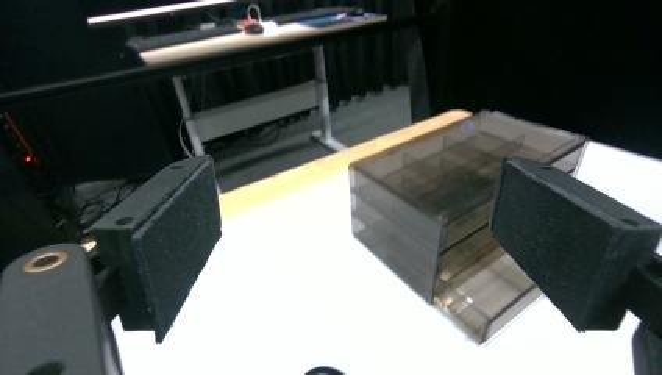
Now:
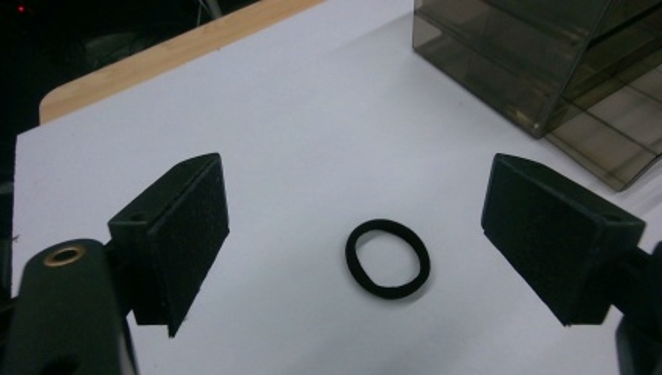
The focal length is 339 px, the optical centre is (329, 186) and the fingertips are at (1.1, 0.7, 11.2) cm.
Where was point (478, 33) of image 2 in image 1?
[385, 230]
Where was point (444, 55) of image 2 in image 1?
[372, 240]
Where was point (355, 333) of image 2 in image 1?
out of view
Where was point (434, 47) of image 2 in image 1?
[365, 234]
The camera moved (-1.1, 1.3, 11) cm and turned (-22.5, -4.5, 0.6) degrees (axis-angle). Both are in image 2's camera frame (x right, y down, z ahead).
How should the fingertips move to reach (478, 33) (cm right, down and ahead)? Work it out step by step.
Match in image 1: (385, 230)
Lens distortion: small
With the camera's turn undone = (385, 230) rotated by (22.5, 4.5, -0.6) degrees = (415, 93)
Parallax in x = 415 - 478 = -63 px
Pixels from centre = 415 - 329 = 86 px
Depth = (focal length * move right - pixels from centre * move ahead) / parallax = (339 * (-1.1) - 86 * 11) / (-63) = (-372.9 - 946) / (-63) = -1318.9 / (-63) = 20.9 cm
Right of the camera = (x - centre x) * depth / focal length = (478 - 329) * 20.9 / 339 = 9.2 cm
Down from the camera = (y - centre y) * depth / focal length = (33 - 186) * 20.9 / 339 = -9.4 cm
Offset = (right, down, depth) - fingertips = (9.2, -9.4, 20.9) - (1.1, 0.7, 11.2) = (8.1, -10.1, 9.7) cm
Would closing now pinch that exact spot? no
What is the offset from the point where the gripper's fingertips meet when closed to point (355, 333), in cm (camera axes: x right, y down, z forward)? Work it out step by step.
Match in image 1: out of view, so can't triangulate
Depth by eye ≈ 16.9 cm
Right of the camera = (x - centre x) * depth / focal length = (355 - 329) * 16.9 / 339 = 1.3 cm
Down from the camera = (y - centre y) * depth / focal length = (333 - 186) * 16.9 / 339 = 7.3 cm
Offset = (right, down, depth) - fingertips = (1.3, 7.3, 16.9) - (1.1, 0.7, 11.2) = (0.2, 6.6, 5.7) cm
Would closing now pinch that exact spot? no
